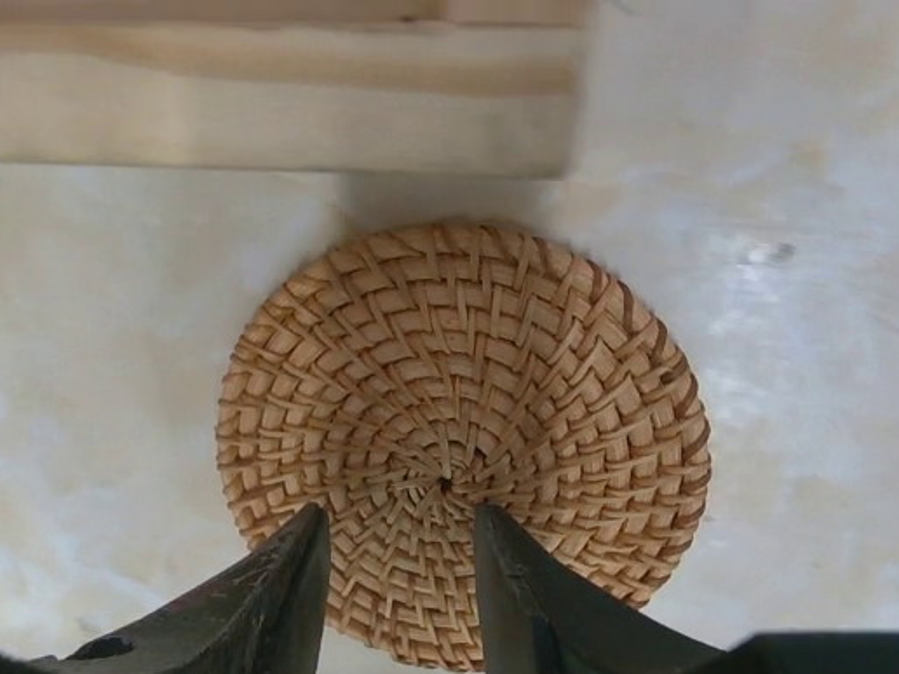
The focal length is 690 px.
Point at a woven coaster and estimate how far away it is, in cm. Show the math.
Position in the image: (441, 370)
Edges: (238, 524), (681, 351)
Size in pixels = √((681 - 238)² + (524 - 351)²) = 476 px
Real size ≈ 10.4 cm
Depth = focal length × real size / size in pixels = 690 × 10.4 / 476 = 15.1 cm
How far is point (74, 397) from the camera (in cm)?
16.3
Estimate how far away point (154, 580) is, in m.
0.183
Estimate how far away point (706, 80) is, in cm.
11.7
